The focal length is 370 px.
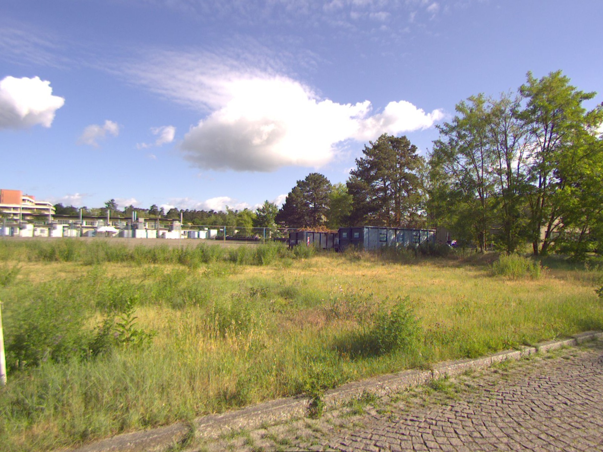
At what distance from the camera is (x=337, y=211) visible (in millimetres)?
77285

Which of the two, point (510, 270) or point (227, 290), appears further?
point (510, 270)

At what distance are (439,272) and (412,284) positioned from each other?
4.13 meters

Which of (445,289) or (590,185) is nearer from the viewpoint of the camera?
(445,289)

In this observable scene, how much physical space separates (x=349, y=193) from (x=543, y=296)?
68.6 meters

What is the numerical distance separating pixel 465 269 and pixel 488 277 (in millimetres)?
2539

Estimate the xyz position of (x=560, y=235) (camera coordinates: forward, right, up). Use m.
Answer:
(18.92, 13.48, -0.48)

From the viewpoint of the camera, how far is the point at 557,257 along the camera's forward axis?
58.4ft

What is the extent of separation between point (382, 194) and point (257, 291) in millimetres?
52627

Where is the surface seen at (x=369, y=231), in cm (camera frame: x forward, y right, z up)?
(2250, 417, -32)

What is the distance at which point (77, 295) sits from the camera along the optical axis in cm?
685

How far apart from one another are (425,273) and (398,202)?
50054mm

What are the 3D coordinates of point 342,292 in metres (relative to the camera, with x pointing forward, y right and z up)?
(8.13, 0.90, -1.40)

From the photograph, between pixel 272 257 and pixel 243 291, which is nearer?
pixel 243 291

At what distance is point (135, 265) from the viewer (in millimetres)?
13608

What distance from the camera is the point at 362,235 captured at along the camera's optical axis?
2219cm

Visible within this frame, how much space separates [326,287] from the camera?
32.2ft

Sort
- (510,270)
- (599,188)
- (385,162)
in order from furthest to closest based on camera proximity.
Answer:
1. (385,162)
2. (599,188)
3. (510,270)

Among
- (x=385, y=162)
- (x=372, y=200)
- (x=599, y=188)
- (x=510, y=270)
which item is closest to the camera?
(x=510, y=270)

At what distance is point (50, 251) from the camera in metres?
15.4

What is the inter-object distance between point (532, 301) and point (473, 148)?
18.0m

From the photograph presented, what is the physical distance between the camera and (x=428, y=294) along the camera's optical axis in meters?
9.08

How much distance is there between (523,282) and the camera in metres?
10.7
